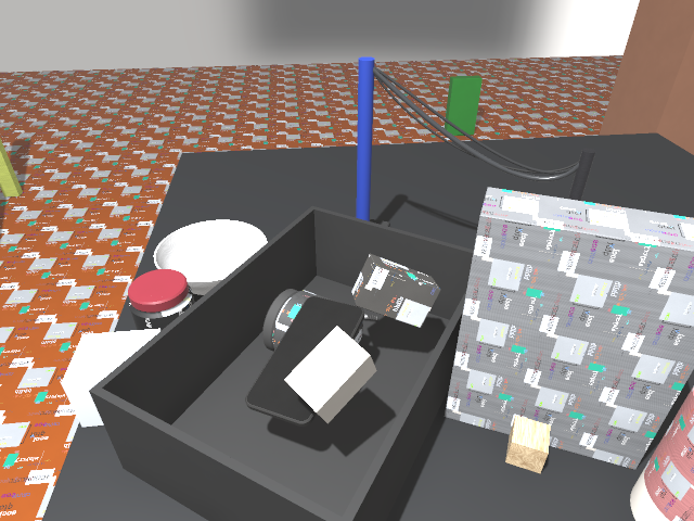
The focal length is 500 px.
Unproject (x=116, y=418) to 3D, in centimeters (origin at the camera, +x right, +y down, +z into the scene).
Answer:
(-20.6, 14.1, 45.0)

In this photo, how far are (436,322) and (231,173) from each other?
602 millimetres

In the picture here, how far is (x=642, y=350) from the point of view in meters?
0.437

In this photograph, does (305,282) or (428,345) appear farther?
(305,282)

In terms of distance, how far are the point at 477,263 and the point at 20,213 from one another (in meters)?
2.559

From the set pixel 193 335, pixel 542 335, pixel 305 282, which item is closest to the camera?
pixel 542 335

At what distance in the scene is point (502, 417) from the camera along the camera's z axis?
53.9 cm

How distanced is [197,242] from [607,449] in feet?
2.045

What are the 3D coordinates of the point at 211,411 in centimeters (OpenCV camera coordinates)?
(-15.3, 17.1, 57.2)

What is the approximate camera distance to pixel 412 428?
0.463m

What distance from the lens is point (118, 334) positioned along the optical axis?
0.573 metres

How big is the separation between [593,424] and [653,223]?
8.49 inches

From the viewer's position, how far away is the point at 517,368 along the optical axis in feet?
1.623

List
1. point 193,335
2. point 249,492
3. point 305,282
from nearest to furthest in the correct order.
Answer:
point 249,492 < point 193,335 < point 305,282

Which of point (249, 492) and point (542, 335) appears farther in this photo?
point (542, 335)

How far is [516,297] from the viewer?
1.477 feet

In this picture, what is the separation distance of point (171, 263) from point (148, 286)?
179 millimetres

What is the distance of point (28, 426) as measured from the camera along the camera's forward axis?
4.643 ft

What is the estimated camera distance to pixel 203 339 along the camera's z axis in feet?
1.854

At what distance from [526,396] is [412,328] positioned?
0.662 ft

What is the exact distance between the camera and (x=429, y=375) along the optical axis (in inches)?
18.36

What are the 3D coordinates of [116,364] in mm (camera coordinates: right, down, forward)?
(-245, 110, 536)

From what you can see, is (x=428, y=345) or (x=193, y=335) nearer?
(x=193, y=335)
